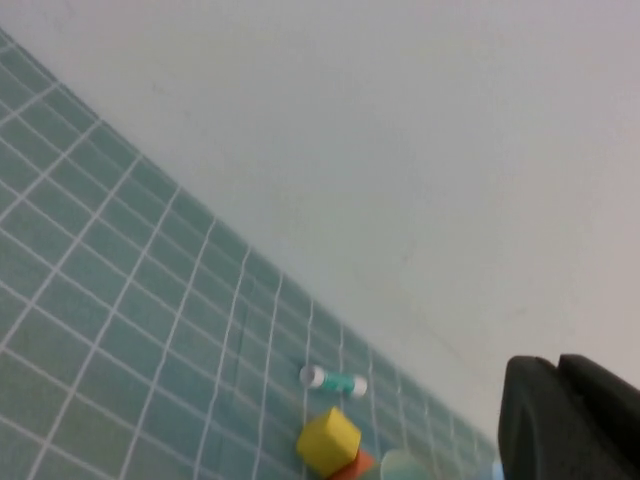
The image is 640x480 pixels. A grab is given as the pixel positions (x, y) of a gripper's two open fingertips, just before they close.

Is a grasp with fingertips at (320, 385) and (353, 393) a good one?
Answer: No

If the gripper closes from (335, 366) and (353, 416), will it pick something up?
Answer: Yes

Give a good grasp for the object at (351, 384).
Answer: [[329, 366], [339, 411]]

